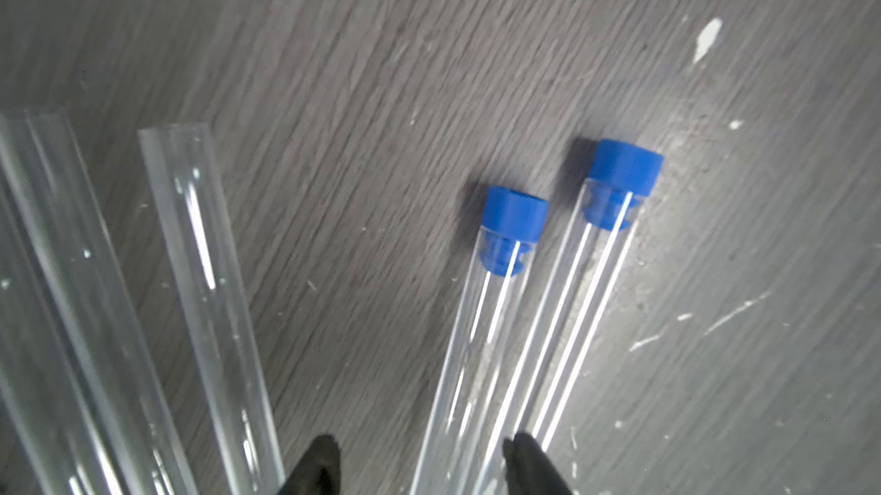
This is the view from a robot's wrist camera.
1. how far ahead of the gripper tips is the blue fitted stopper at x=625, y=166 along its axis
roughly 0.034 meters
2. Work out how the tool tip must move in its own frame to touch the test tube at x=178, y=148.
left: 0.061 meters; up: 0.056 meters; forward: 0.045 meters
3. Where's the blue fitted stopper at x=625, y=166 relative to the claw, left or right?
right
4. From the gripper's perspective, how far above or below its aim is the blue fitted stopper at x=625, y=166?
up: 0.055 meters
